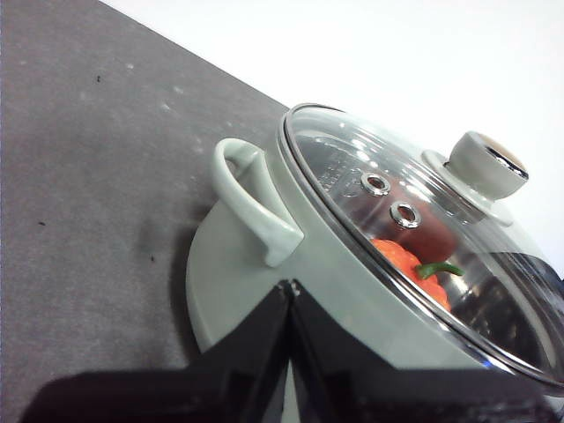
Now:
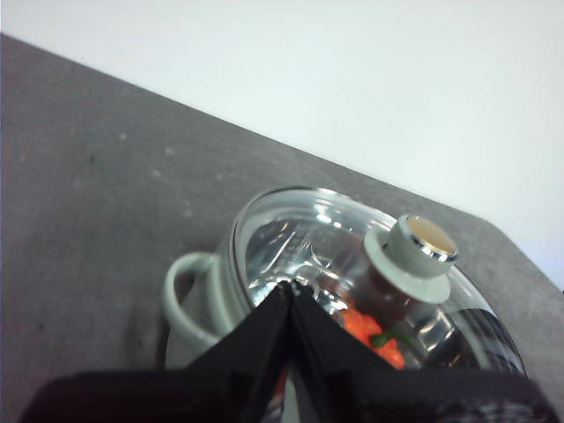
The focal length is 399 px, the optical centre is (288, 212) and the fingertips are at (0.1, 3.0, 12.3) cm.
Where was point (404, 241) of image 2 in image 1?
[478, 151]
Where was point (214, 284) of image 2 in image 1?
[263, 175]
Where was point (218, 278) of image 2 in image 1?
[269, 171]
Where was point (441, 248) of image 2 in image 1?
[514, 164]
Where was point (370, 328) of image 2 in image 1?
[413, 261]
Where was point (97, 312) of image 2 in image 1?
[105, 221]
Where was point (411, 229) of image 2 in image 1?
[484, 141]
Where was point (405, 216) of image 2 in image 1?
[472, 131]
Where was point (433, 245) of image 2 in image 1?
[507, 158]
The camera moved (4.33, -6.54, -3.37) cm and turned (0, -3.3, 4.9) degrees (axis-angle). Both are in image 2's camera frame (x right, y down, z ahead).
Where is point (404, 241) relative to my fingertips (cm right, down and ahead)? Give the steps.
In image 1: (478, 151)
Lens distortion: small
Corrected for the turn = (478, 151) rotated by (0, 3.3, -4.9) degrees = (501, 132)
Shift in y = 132 - 241 = -109 px
Pixels from centre = 132 - 212 = -80 px
Depth = (focal length * move down - pixels from centre * move ahead) / shift = (399 * (-6.54) - (-80) * (-3.37)) / (-109) = (-2609.46 - 269.6) / (-109) = -2879.06 / (-109) = 26.4 cm
Right of the camera = (x - centre x) * depth / focal length = (404 - 288) * 26.4 / 399 = 7.7 cm
Down from the camera = (y - centre y) * depth / focal length = (241 - 212) * 26.4 / 399 = 1.9 cm
Offset = (right, down, depth) - fingertips = (7.7, 1.9, 26.4) - (0.1, 3.0, 12.3) = (7.6, -1.1, 14.1) cm
Between the fingers? no
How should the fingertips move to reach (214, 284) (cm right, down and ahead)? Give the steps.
In image 1: (263, 175)
Lens distortion: small
Corrected for the turn = (263, 175) rotated by (0, 3.3, -4.9) degrees = (283, 176)
Shift in y = 176 - 284 = -108 px
Pixels from centre = 176 - 212 = -36 px
Depth = (focal length * move down - pixels from centre * move ahead) / shift = (399 * (-6.54) - (-36) * (-3.37)) / (-108) = (-2609.46 - 121.32) / (-108) = -2730.78 / (-108) = 25.3 cm
Right of the camera = (x - centre x) * depth / focal length = (214 - 288) * 25.3 / 399 = -4.7 cm
Down from the camera = (y - centre y) * depth / focal length = (284 - 212) * 25.3 / 399 = 4.6 cm
Offset = (right, down, depth) - fingertips = (-4.7, 4.6, 25.3) - (0.1, 3.0, 12.3) = (-4.8, 1.6, 13.0) cm
Between the fingers? no
